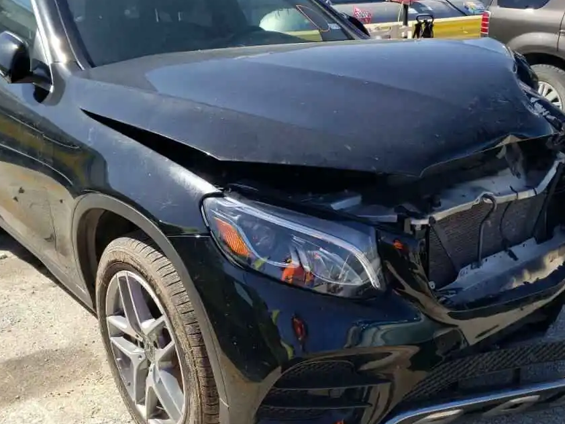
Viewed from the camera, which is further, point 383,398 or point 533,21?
point 533,21

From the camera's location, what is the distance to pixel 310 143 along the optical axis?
2.15 m

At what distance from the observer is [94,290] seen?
2.95 m

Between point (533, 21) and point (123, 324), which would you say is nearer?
point (123, 324)

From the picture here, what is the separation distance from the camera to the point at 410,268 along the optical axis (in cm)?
203

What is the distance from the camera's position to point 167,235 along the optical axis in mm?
2222

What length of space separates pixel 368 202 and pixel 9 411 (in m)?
1.91

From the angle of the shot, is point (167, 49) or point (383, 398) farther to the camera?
point (167, 49)

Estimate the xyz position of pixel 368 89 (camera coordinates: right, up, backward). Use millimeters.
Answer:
(303, 431, -2474)

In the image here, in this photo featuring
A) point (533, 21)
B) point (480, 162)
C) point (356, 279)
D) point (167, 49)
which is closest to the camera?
point (356, 279)

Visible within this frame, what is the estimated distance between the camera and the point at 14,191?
3349mm

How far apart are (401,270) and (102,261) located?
3.95ft

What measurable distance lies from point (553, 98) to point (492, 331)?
17.5 feet

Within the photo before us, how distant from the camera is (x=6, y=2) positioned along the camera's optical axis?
3576 millimetres

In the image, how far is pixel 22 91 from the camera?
3.12 m

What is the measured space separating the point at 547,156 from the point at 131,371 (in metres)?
1.81

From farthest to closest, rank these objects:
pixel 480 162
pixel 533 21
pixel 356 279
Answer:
pixel 533 21 → pixel 480 162 → pixel 356 279

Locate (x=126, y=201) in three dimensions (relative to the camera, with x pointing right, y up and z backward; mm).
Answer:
(-534, 35, -2393)

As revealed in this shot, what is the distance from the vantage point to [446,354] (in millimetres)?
2092

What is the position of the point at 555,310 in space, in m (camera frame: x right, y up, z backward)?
(1.03, -0.37, -2.65)

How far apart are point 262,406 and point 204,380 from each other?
240 millimetres

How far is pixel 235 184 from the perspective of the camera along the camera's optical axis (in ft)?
7.06

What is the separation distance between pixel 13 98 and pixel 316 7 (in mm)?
1838
